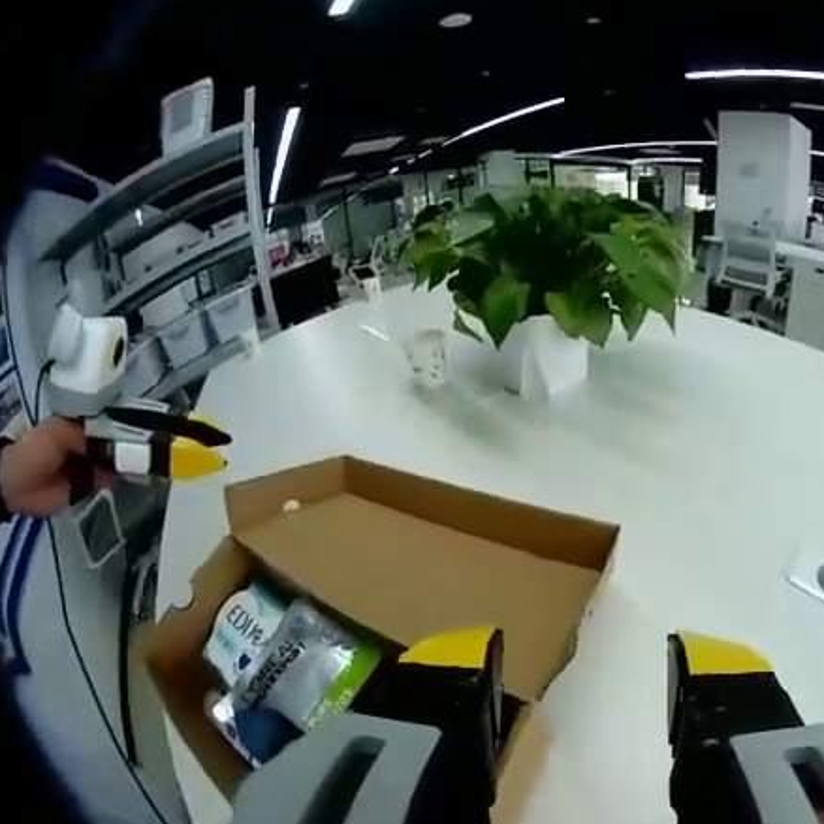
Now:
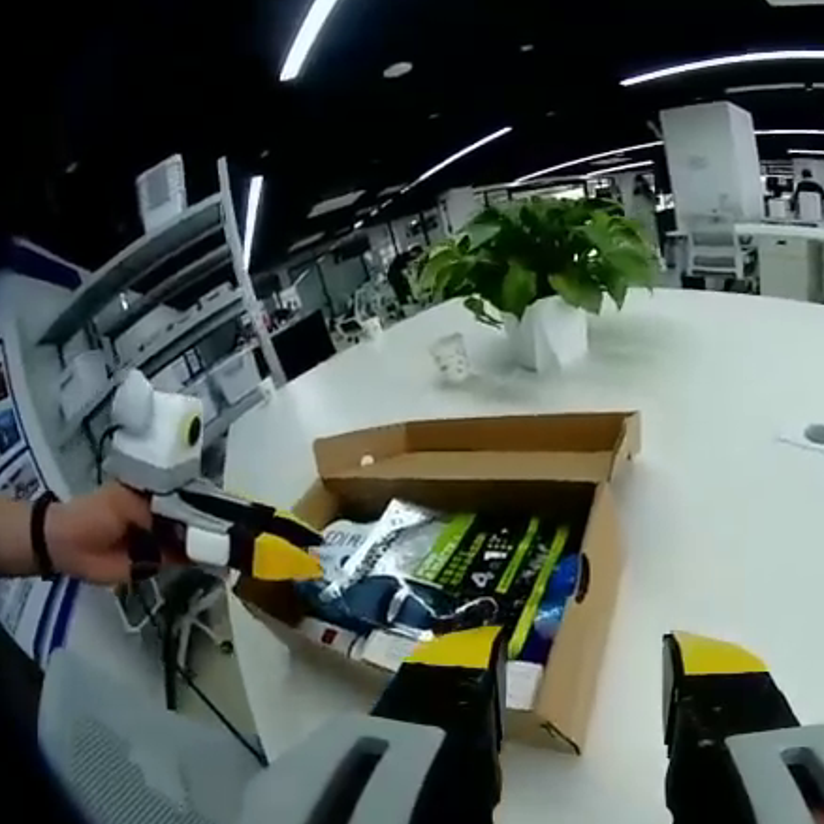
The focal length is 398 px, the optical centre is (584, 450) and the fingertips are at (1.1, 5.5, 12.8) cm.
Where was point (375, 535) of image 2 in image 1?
[280, 636]
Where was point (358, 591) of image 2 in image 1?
[249, 724]
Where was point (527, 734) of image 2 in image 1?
out of view
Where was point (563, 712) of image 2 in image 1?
out of view
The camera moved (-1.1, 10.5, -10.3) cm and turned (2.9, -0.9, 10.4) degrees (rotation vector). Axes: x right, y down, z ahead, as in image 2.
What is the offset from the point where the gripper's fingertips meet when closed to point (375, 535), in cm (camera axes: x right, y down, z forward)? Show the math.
Match in image 1: (280, 636)
Lens distortion: too large to triangulate
Estimated depth ≈ 28.4 cm
Right of the camera ≈ -16.9 cm
Down from the camera ≈ 6.9 cm
Offset = (right, down, depth) - fingertips = (-16.9, 6.9, 28.4) - (1.1, 5.5, 12.8) = (-18.0, 1.4, 15.6) cm
Is that point where the fingertips would close? no
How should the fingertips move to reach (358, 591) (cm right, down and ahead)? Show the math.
Match in image 1: (249, 724)
Lens distortion: too large to triangulate
Estimated depth ≈ 22.8 cm
Right of the camera ≈ -15.5 cm
Down from the camera ≈ 9.7 cm
Offset = (right, down, depth) - fingertips = (-15.5, 9.7, 22.8) - (1.1, 5.5, 12.8) = (-16.6, 4.2, 10.0) cm
Is that point where the fingertips would close? no
